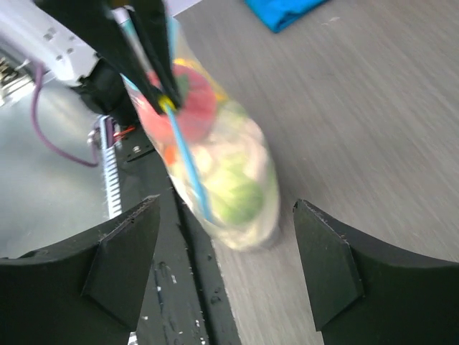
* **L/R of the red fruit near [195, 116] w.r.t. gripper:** left
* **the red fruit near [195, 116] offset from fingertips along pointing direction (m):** 0.114
